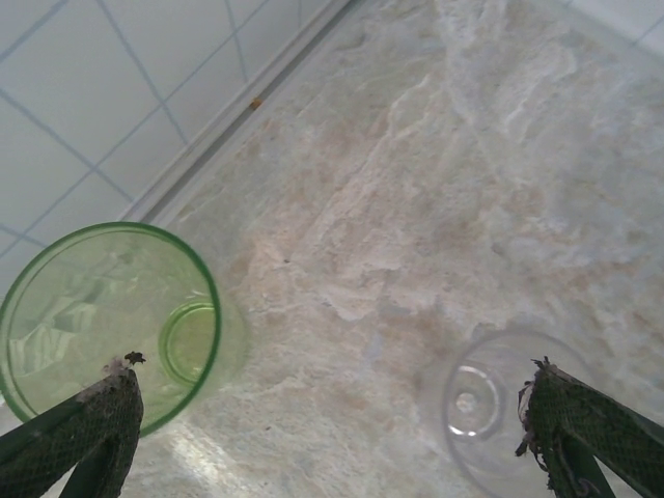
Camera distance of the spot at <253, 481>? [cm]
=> about 26.3 cm
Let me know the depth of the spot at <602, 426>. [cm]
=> about 7.1 cm
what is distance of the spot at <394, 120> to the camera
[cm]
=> about 33.9 cm
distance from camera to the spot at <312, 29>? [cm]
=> about 39.3 cm
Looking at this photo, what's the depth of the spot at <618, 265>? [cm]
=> about 31.2 cm
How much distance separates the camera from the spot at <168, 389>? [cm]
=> about 27.6 cm
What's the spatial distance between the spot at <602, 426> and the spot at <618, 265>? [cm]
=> about 29.9 cm
